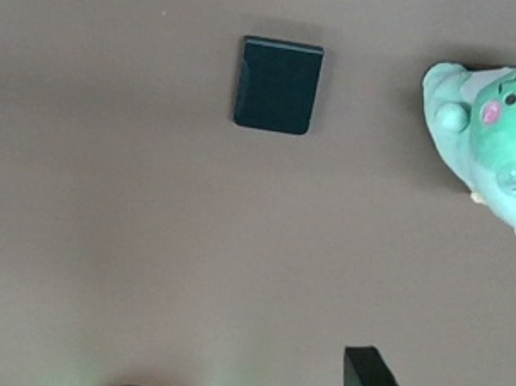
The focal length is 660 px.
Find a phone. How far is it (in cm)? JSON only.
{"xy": [277, 87], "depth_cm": 60.9}
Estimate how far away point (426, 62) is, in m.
0.595
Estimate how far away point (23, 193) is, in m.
0.686
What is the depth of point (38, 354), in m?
0.753
